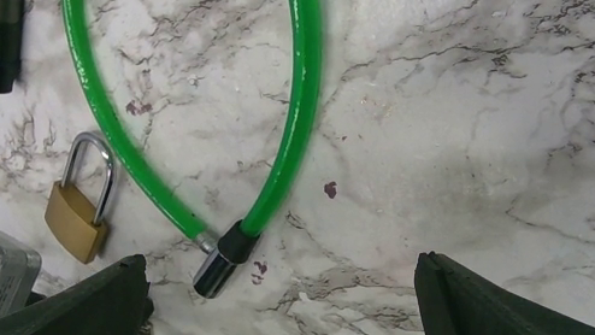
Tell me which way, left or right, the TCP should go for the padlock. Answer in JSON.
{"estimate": "left"}
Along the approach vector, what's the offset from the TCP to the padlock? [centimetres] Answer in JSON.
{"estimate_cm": 14.6}
